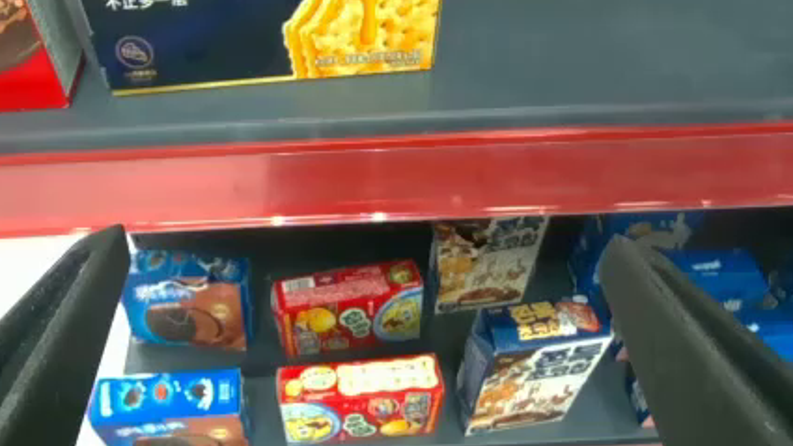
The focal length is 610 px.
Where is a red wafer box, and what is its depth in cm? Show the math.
Position in the image: (342, 308)
Edges: (277, 319), (422, 297)
Span in the image = sqrt((422 - 277)^2 + (319 - 297)^2) = 147 px
Physical span: about 14.4 cm
Distance from the camera = focal length * physical span / span in the image = 610 * 14.4 / 147 = 59.8 cm
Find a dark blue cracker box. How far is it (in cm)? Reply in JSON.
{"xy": [168, 417], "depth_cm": 51.4}
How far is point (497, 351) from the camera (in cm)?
48.3
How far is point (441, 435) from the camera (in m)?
0.579
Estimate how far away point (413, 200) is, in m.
0.286
